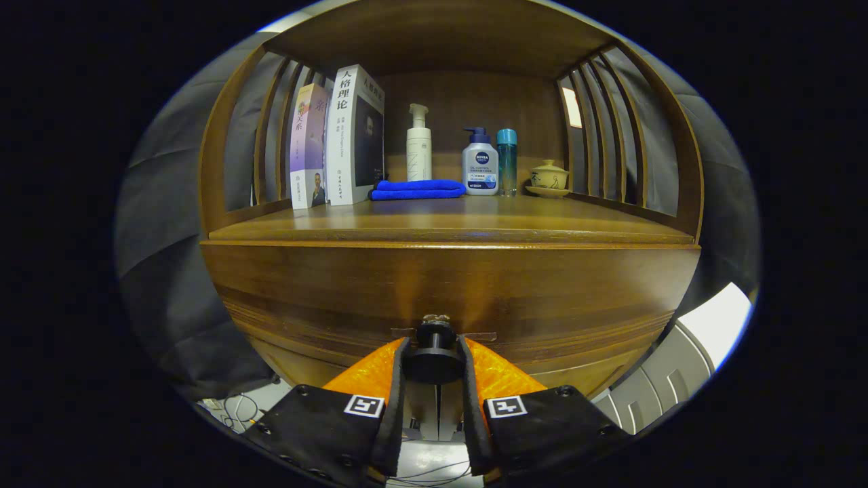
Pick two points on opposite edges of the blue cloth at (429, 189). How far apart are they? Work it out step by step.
Actual size ≈ 13.5 cm
Opposite edges: (371, 191), (465, 188)
Size in the image = √((465 - 371)² + (191 - 188)²) = 94 px
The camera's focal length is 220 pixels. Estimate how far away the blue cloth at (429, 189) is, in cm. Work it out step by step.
Distance = focal length · actual size / size in the image = 220 · 13.5 / 94 = 31.6 cm
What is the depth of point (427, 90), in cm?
36.7
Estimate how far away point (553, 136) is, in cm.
38.6
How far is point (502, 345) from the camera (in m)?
0.14
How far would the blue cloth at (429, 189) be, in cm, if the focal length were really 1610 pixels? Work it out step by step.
Distance = focal length · actual size / size in the image = 1610 · 13.5 / 94 = 231.2 cm
